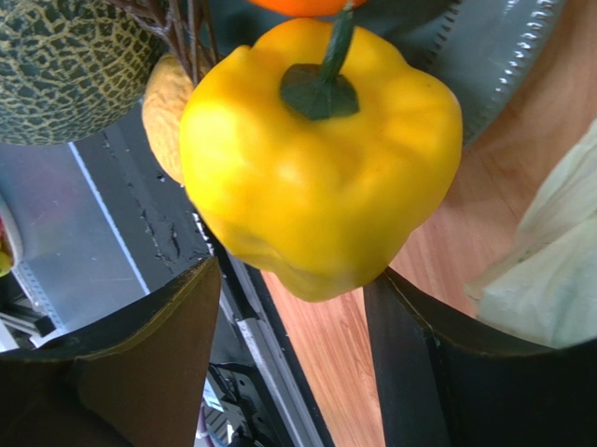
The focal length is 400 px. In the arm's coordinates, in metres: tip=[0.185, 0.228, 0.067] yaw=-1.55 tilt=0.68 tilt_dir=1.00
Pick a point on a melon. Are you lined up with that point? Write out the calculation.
Melon: at (20, 65)
Going straight down, the gripper lands at: (362, 202)
Offset right in the picture ≈ -0.074 m
Offset up in the picture ≈ 0.072 m
Picture right, in the arm's axes = (cos(yaw), sin(yaw)) = (cos(-1.55), sin(-1.55)) = (0.021, -1.000)
Picture up, in the arm's axes = (-sin(yaw), cos(yaw)) = (1.000, 0.021)
Move = offset right * picture right + offset up * picture up = -0.074 * (0.021, -1.000) + 0.072 * (1.000, 0.021) = (0.070, 0.076) m
Target = tip + move = (0.185, 0.228) + (0.070, 0.076) = (0.255, 0.304) m
Distance to move = sqrt(0.070^2 + 0.076^2) = 0.103 m
Lined up (within 0.02 m)? 0.103 >= 0.02, so no
